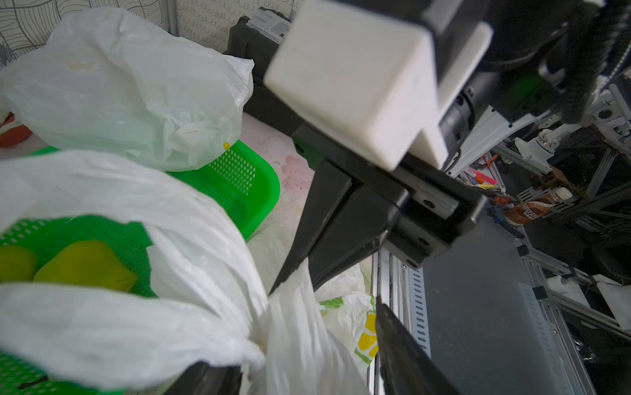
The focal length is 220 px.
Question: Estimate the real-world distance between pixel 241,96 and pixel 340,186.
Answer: Somewhere around 33.6 cm.

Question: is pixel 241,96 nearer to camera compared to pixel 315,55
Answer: no

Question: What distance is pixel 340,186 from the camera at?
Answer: Close to 11.3 cm.

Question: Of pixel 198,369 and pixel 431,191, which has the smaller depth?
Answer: Pixel 198,369 is nearer.

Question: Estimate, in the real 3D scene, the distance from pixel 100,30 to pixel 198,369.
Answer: Estimated: 50.1 cm.

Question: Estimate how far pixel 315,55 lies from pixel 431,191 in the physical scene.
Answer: They're about 8.6 cm apart.

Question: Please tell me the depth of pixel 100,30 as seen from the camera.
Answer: Pixel 100,30 sits about 34.7 cm away.

